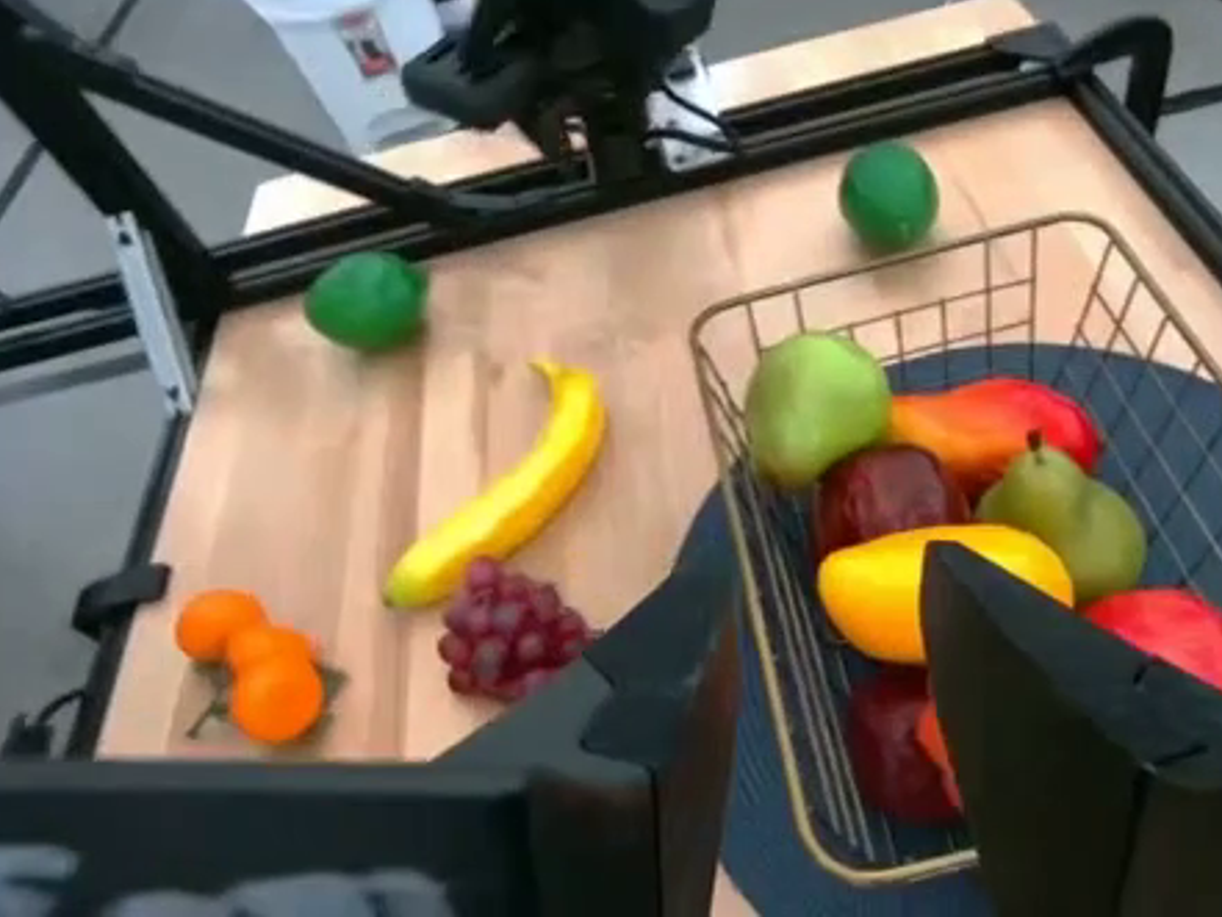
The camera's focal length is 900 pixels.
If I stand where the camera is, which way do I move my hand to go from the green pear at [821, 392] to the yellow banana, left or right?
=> left
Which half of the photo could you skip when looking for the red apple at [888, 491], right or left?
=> left
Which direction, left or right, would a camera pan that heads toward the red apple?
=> right
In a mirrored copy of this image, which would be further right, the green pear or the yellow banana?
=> the yellow banana
